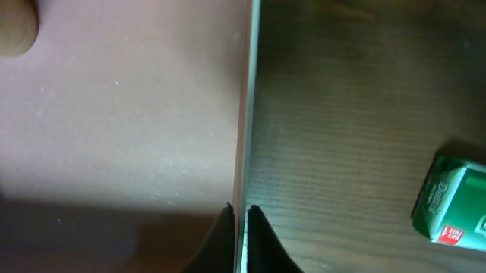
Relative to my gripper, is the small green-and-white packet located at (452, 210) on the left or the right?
Right.
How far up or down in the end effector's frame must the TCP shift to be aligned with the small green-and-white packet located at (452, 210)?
35 mm down.
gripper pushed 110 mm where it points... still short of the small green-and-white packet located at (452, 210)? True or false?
false
